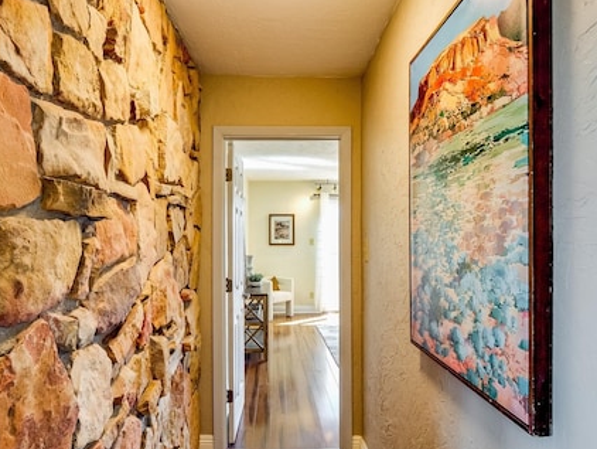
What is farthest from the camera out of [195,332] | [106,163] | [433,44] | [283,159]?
[283,159]

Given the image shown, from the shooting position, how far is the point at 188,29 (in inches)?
81.4

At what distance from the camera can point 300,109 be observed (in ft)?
8.78

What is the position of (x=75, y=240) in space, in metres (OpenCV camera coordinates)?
(-0.50, 0.04, 0.93)

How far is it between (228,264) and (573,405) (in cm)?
216

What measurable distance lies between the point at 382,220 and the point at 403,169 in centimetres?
41

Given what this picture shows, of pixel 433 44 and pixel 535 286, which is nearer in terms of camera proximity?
pixel 535 286

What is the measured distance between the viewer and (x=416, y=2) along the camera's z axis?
1635mm

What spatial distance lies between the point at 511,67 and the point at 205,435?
8.29ft

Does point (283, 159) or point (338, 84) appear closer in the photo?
point (338, 84)

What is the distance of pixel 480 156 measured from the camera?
3.52ft

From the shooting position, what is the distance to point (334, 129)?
106 inches

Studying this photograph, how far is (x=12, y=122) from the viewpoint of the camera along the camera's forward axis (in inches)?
28.7

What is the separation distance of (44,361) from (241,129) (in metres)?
2.05

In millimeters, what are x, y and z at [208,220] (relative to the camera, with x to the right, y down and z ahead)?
(-566, -24, 2645)

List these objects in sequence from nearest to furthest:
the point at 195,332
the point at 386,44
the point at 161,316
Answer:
1. the point at 161,316
2. the point at 386,44
3. the point at 195,332

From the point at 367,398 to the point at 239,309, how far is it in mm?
1082

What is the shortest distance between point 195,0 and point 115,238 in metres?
1.19

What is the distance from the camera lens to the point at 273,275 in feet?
26.2

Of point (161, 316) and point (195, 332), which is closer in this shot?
point (161, 316)

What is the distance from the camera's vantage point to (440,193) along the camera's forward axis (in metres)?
1.31

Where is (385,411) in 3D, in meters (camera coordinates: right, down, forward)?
(0.42, 0.92, 2.07)

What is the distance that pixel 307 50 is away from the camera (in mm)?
2299
